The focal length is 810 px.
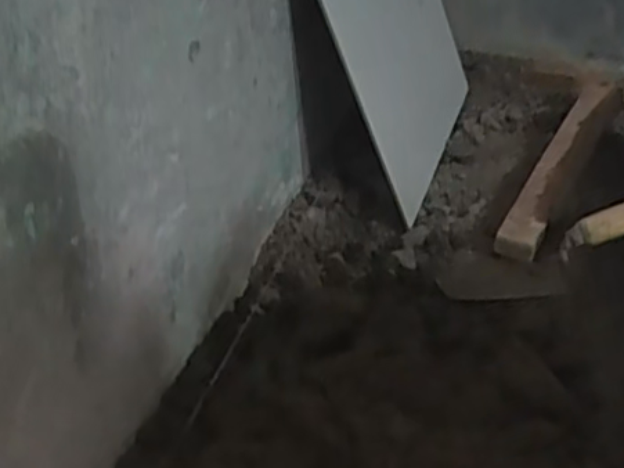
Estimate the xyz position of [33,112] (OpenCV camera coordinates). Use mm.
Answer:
(-166, -72, 490)

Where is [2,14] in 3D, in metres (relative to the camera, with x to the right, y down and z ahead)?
(-0.172, -0.122, 0.456)

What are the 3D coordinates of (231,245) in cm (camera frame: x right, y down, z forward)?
(-8.3, 1.2, 84.8)

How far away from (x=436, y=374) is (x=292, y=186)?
401 millimetres

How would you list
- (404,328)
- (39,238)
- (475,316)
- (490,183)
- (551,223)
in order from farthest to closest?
1. (490,183)
2. (551,223)
3. (475,316)
4. (404,328)
5. (39,238)

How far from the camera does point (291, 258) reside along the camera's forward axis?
0.928 meters

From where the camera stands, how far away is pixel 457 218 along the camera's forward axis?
100.0 cm

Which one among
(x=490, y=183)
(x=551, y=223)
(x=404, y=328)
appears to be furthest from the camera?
(x=490, y=183)

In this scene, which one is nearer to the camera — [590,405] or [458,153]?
[590,405]

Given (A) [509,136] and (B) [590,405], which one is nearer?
(B) [590,405]

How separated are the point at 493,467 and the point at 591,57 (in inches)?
36.08

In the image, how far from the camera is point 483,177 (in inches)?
42.11

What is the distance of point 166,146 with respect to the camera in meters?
0.662

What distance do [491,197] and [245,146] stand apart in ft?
1.219

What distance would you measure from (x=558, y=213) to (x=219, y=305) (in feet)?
1.340

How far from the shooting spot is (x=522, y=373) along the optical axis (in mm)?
674

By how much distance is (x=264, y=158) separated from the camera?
87.7 cm

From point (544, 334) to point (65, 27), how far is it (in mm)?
520

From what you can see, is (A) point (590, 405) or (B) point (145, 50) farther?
(A) point (590, 405)

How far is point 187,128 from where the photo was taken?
0.686 metres

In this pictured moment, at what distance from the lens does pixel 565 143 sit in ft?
3.509

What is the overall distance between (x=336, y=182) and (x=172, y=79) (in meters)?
0.402

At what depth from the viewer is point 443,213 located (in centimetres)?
101.7
